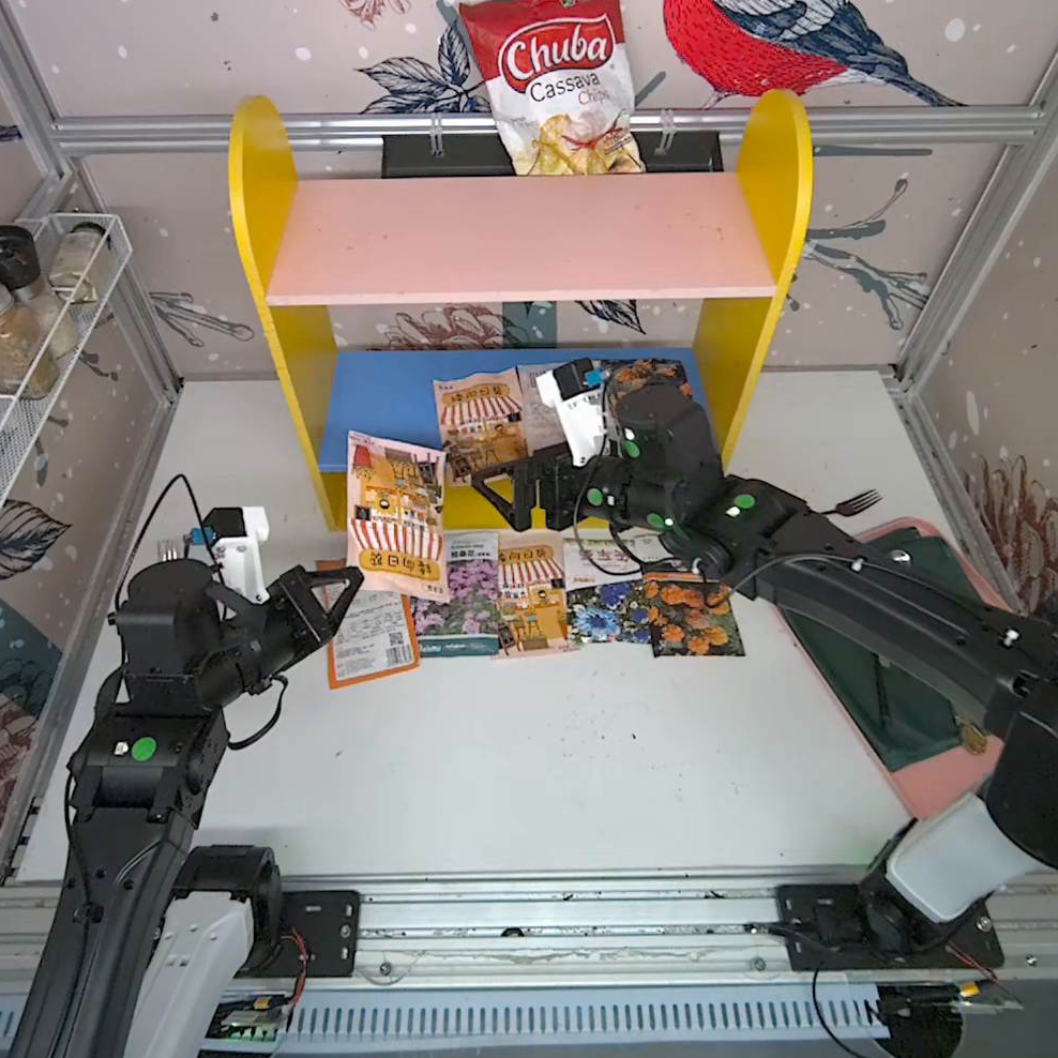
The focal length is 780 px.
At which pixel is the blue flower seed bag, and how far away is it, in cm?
(588, 622), 95.5 cm
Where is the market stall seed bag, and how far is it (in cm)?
(532, 592), 98.6 cm
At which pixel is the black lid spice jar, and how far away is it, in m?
(9, 255), 0.742 m
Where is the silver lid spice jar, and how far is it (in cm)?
(0, 333), 72.2 cm
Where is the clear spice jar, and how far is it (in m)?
(73, 276), 0.847 m
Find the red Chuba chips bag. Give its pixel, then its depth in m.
(562, 92), 0.845 m
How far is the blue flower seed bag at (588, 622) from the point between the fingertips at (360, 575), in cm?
34.2
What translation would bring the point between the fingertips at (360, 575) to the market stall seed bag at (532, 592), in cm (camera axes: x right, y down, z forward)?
17.3, 6.6, 25.4
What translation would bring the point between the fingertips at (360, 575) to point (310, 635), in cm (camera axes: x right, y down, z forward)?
-2.2, 3.1, -10.2
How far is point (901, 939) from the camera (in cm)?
64.7
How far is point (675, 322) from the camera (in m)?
1.227
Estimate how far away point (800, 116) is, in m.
0.691
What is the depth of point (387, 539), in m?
0.766
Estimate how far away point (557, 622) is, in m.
0.960
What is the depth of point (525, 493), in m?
0.675
